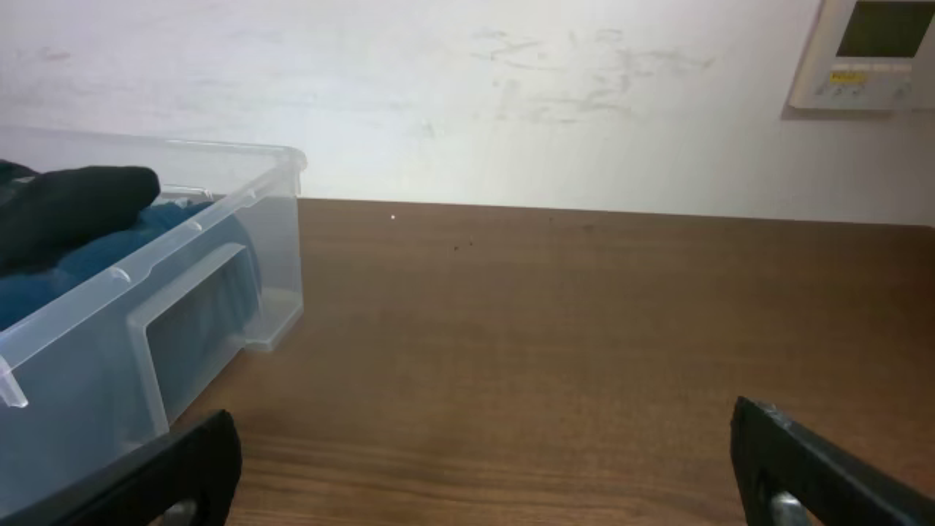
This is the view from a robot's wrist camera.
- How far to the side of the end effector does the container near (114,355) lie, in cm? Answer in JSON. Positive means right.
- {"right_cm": -16.8}
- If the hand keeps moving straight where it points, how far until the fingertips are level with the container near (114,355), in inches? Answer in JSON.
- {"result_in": 4.4}
